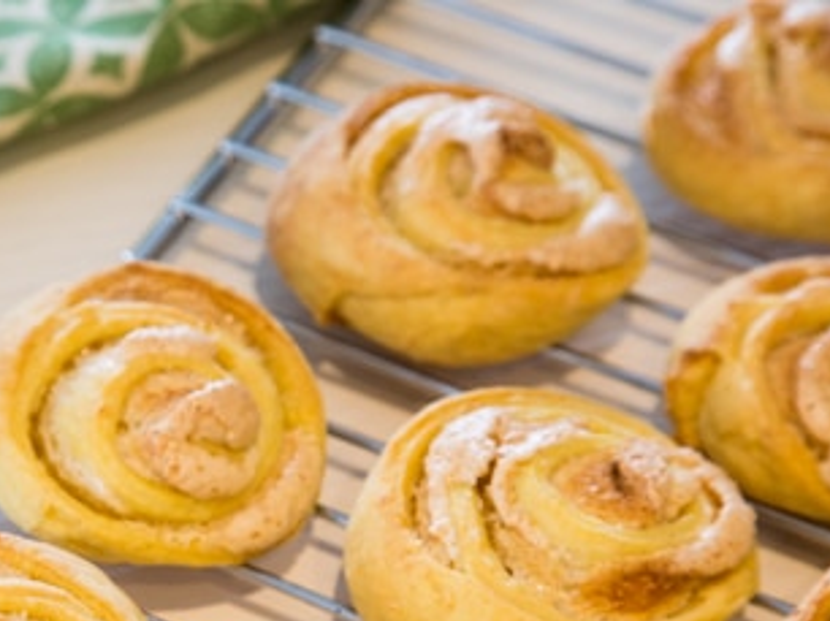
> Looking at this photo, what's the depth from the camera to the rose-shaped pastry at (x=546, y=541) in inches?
About 24.2 inches
